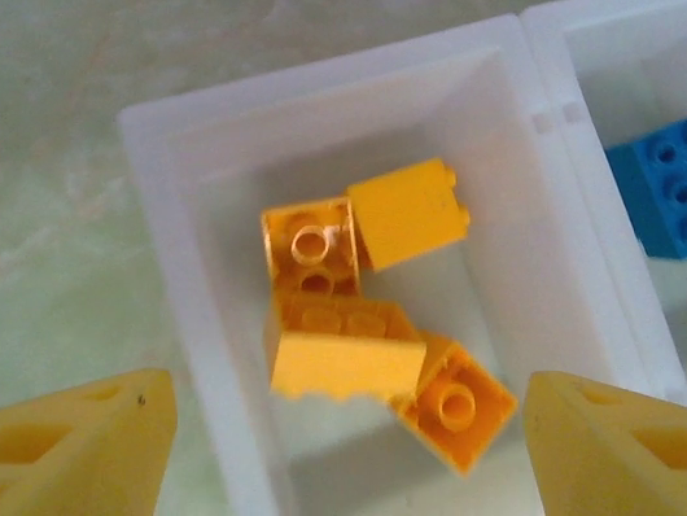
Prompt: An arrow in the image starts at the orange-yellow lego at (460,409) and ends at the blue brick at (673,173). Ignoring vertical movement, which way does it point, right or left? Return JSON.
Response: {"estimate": "right"}

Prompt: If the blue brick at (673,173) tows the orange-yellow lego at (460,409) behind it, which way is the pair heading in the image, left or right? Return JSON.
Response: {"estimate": "right"}

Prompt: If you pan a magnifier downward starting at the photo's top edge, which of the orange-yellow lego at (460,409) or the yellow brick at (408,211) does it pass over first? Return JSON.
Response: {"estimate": "the yellow brick"}

